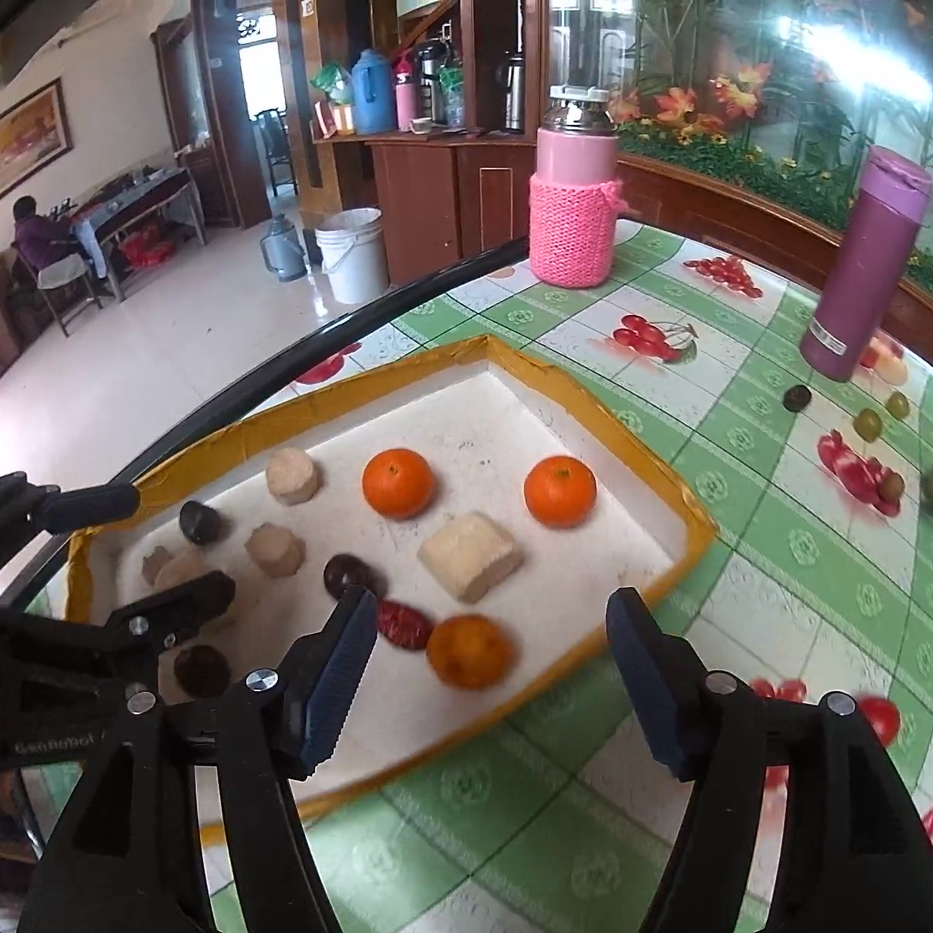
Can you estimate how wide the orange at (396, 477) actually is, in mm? around 35 mm
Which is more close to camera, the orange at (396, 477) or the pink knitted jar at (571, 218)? the orange
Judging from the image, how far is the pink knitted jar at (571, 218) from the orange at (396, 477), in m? around 0.264 m
